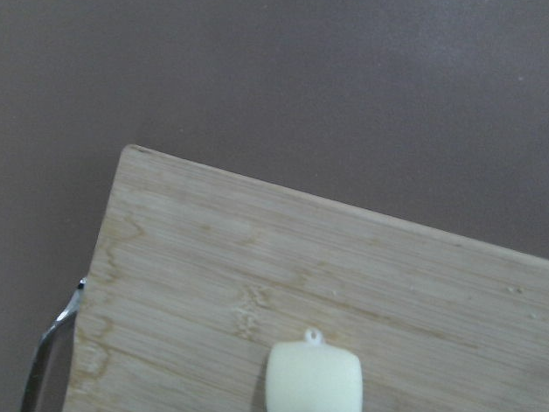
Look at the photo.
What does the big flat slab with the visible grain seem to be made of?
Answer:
It seems to be made of wood, possibly bamboo.
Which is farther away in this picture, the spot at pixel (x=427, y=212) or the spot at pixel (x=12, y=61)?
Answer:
Farther: the spot at pixel (x=12, y=61)
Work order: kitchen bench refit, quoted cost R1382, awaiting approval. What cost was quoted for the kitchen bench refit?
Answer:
R1382
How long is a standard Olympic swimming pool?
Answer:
A standard Olympic swimming pool is 50 metres long.
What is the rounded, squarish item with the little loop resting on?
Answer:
It is resting on the light brown board.
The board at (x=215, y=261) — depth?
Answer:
It's roughly 16.7 centimetres from the lens.
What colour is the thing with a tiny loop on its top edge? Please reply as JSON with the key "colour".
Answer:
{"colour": "white"}
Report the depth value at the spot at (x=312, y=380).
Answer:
About 13.6 centimetres from the camera.
